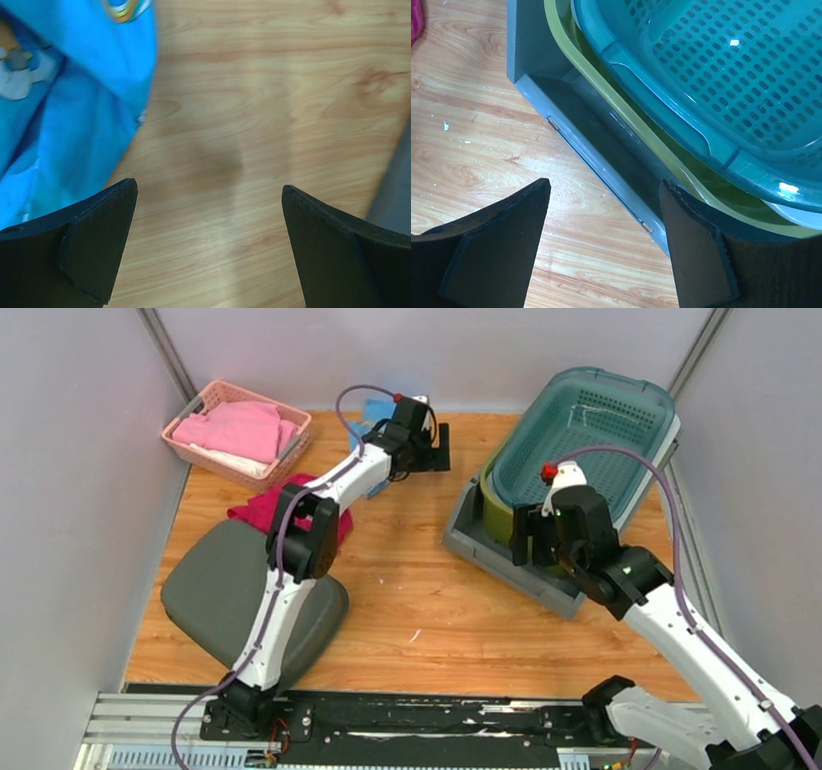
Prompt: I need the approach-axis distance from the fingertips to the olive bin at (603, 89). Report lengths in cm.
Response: Depth-wise, along the approach, the olive bin at (603, 89) lies in front of the fingers by 5.8 cm.

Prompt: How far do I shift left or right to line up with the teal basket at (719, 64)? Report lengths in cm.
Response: The lateral shift required before the jaws line up with the teal basket at (719, 64) is 11.7 cm right.

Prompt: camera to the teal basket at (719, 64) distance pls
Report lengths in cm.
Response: The teal basket at (719, 64) is at a depth of 26.1 cm.

